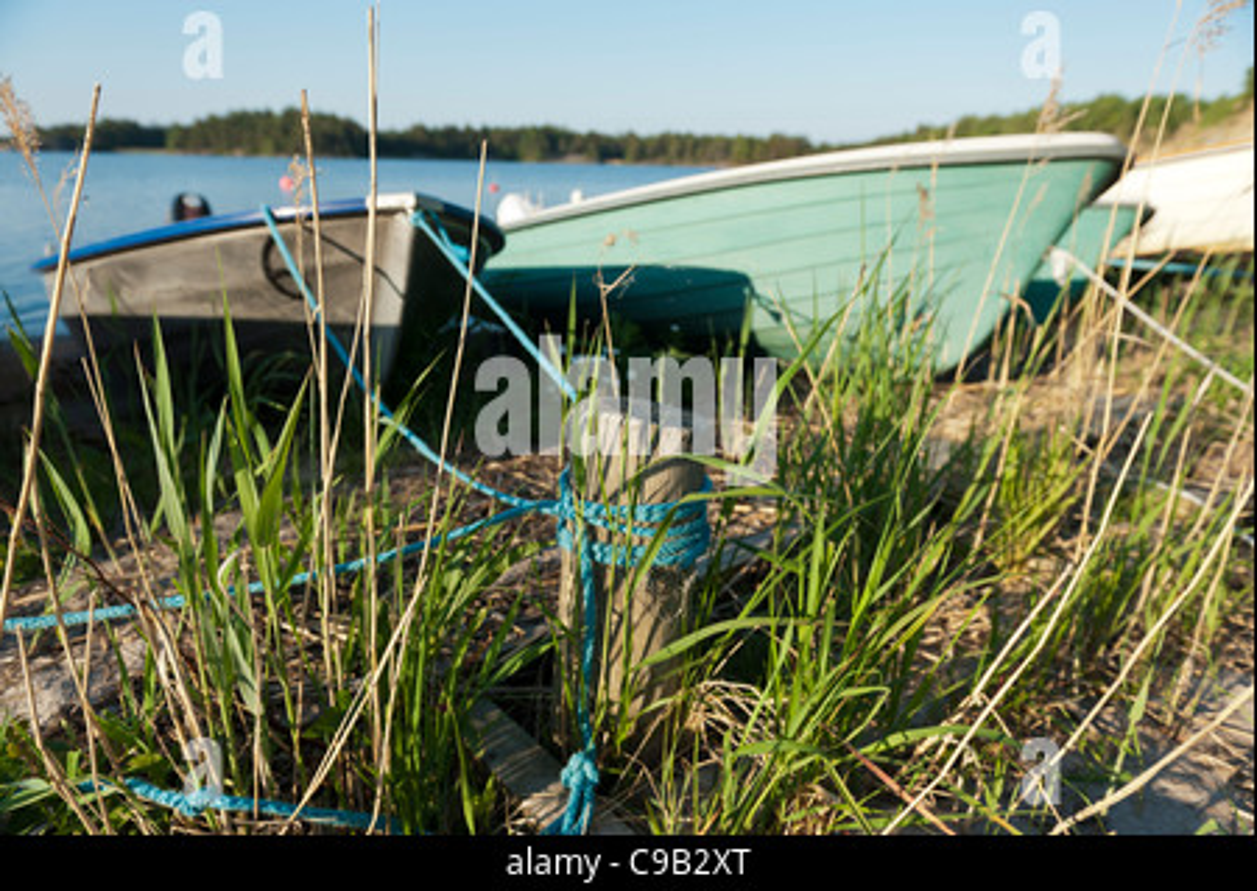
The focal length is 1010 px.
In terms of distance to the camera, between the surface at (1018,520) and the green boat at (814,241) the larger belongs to the green boat at (814,241).
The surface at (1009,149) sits 4.51 m from the camera.
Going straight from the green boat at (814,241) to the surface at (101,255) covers 3.20 m.
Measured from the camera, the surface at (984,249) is 4.86 m away.
